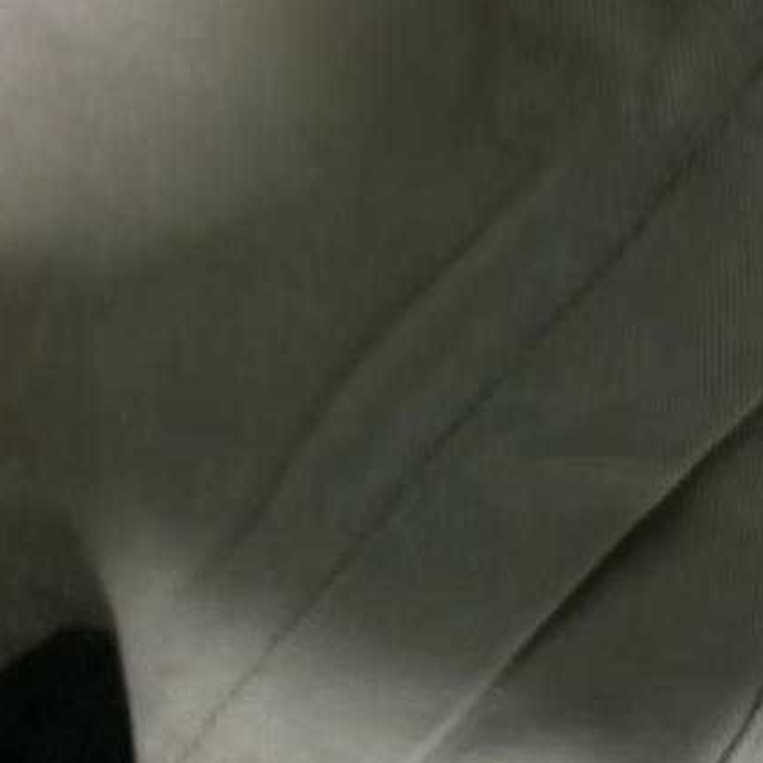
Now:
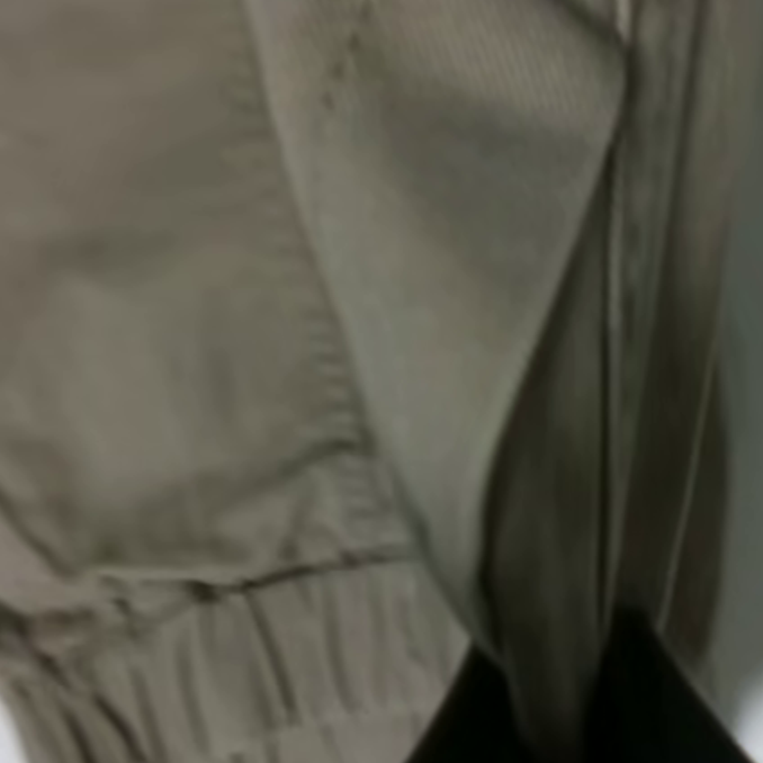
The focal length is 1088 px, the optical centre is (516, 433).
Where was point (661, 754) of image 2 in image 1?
on the gripper
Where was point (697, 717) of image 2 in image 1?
on the gripper
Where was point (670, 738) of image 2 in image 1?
on the gripper
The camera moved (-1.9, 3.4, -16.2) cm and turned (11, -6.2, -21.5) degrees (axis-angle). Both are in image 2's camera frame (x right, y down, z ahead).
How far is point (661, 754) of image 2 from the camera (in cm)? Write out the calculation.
In image 1: it moves with the camera, so can't triangulate
Estimated depth ≈ 9.2 cm
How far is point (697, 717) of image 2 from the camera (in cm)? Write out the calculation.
In image 1: it moves with the camera, so can't triangulate
Estimated depth ≈ 9.8 cm
